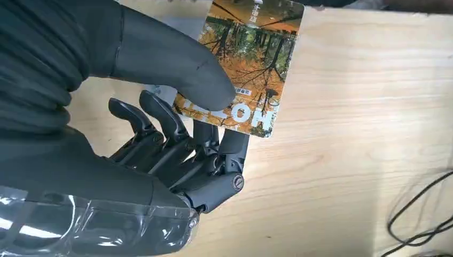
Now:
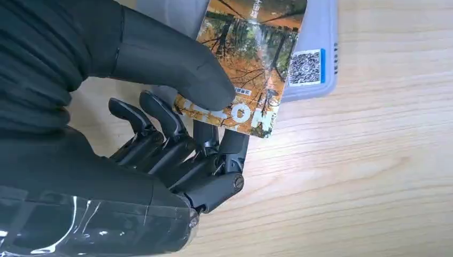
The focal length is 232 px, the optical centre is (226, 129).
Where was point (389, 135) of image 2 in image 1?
[308, 143]
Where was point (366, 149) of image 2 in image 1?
[293, 153]
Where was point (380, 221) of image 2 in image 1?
[300, 205]
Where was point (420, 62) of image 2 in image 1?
[329, 95]
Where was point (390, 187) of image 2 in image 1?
[308, 181]
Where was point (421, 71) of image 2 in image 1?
[330, 101]
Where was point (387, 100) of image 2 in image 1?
[308, 119]
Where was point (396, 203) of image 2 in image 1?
[311, 192]
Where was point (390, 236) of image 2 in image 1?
[306, 216]
